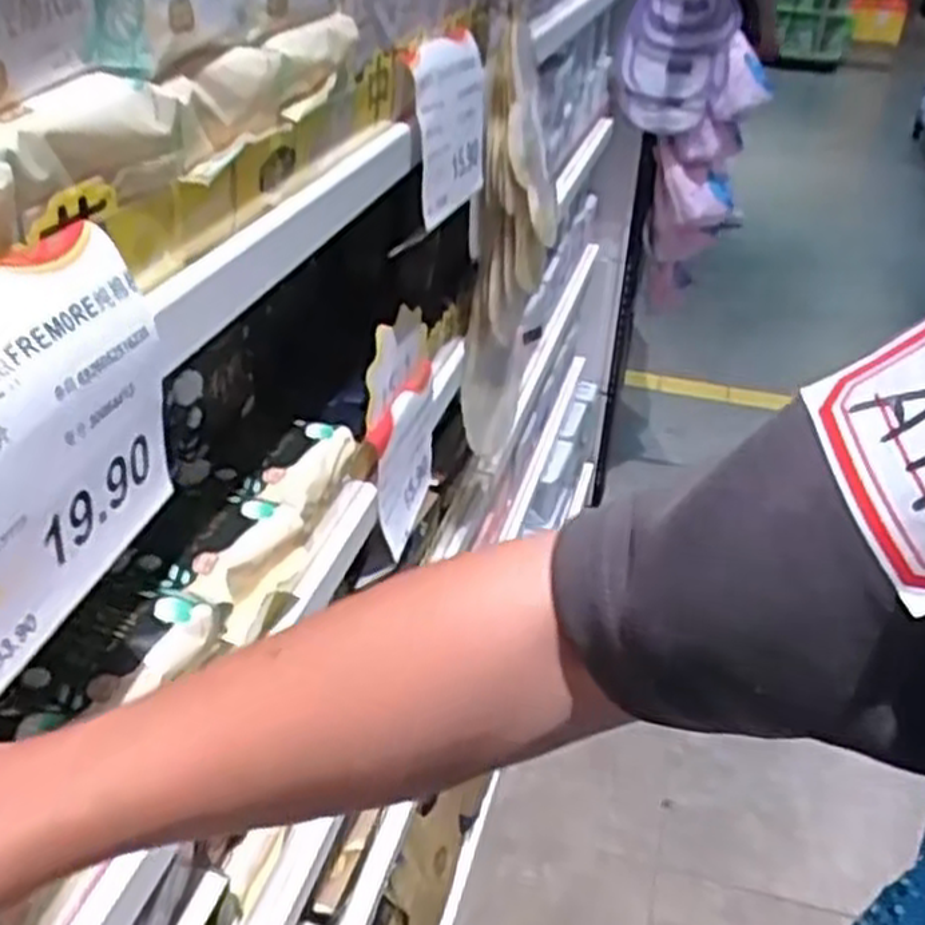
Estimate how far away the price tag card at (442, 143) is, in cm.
68.9
